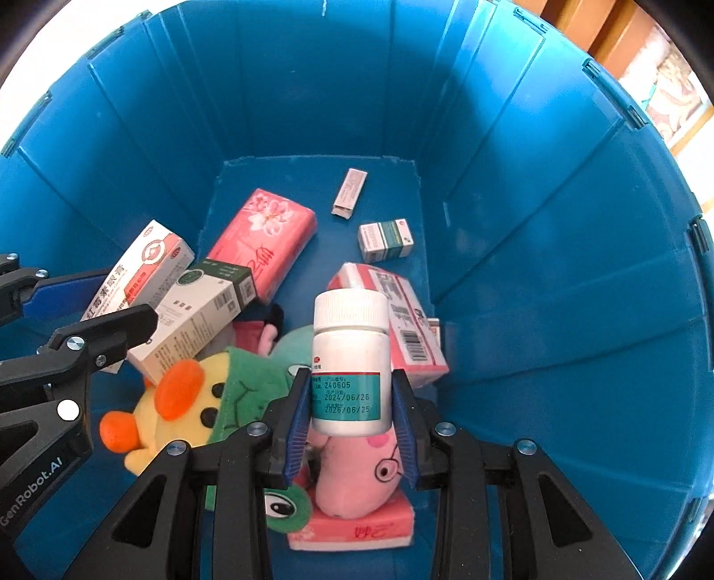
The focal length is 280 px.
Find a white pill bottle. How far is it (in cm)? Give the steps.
Location: (350, 357)
Opposite edges: (349, 288), (352, 436)
Span in pixels = √((352 - 349)² + (436 - 288)²) = 148 px
Physical span ≈ 5.5 cm
Distance = focal length · physical span / span in pixels = 280 · 5.5 / 148 = 10.4 cm
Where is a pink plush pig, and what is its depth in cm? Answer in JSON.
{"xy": [357, 478], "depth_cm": 18.2}
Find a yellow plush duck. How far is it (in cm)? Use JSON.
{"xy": [178, 415], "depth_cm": 12.6}
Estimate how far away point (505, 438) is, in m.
0.160
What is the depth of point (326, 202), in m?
0.284
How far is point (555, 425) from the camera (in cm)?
11.8
